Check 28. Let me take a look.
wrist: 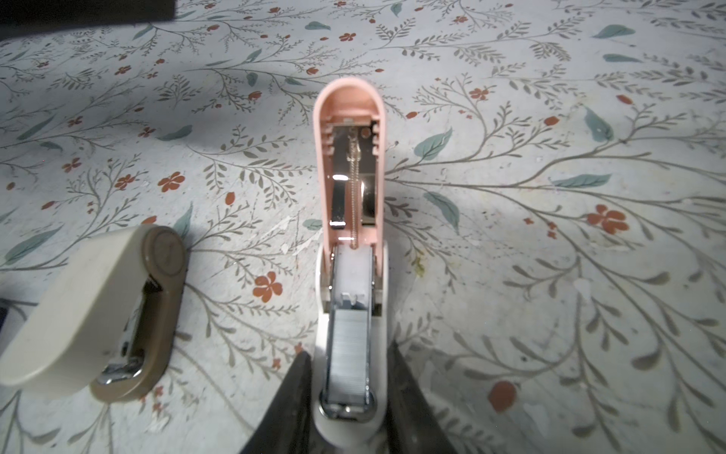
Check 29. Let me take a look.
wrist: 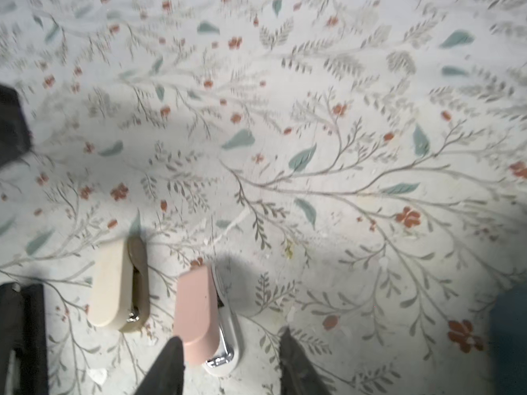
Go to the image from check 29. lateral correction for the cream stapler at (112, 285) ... left
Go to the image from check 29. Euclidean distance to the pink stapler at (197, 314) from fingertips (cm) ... 5.7
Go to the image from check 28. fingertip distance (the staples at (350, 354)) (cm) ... 1.2
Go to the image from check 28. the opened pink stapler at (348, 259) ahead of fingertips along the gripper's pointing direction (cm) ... 2.0
